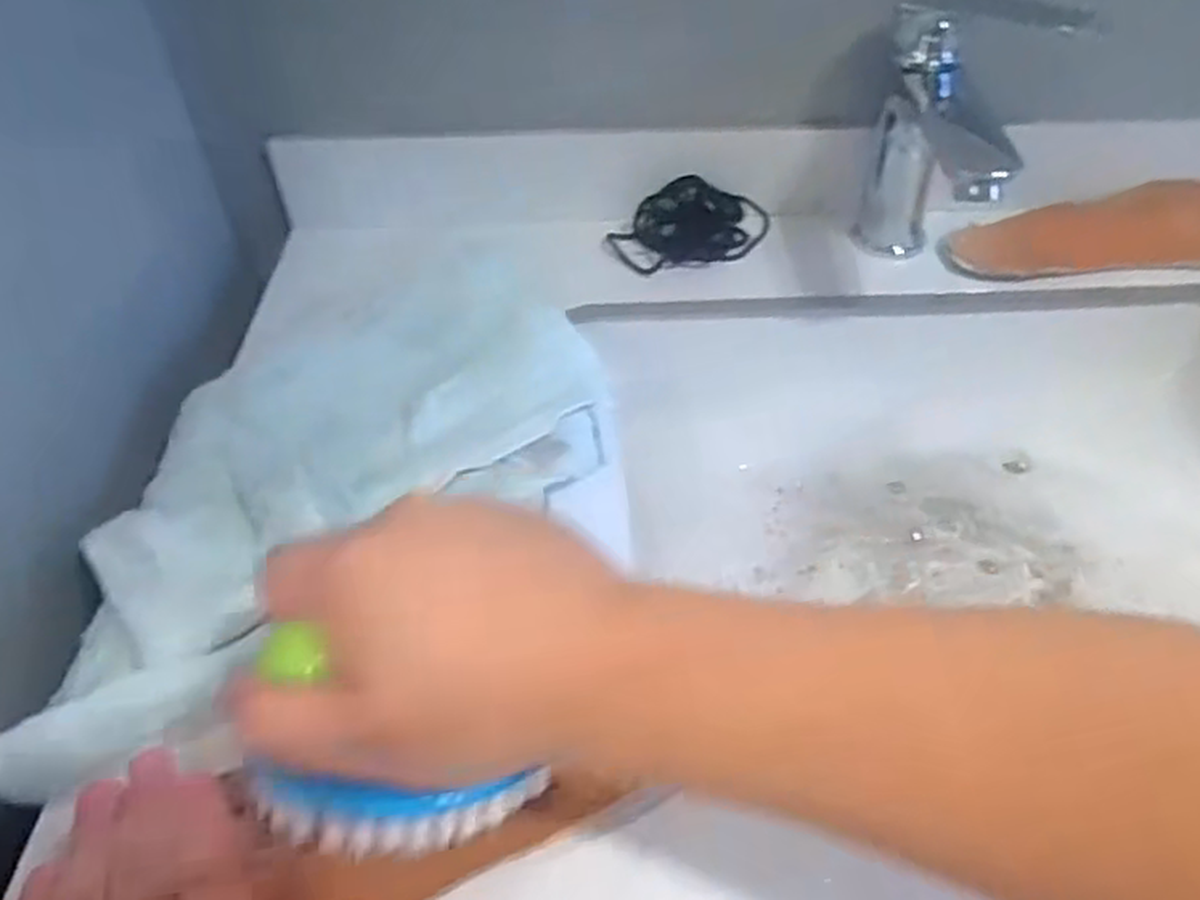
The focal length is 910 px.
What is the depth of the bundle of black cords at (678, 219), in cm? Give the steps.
Opposite edges: (604, 243), (769, 214)
Actual size ≈ 11.0 cm
Apparent size = √((769 − 604)² + (243 − 214)²) = 168 px
Depth = focal length × actual size ÷ apparent size = 910 × 11.0 ÷ 168 = 59.6 cm
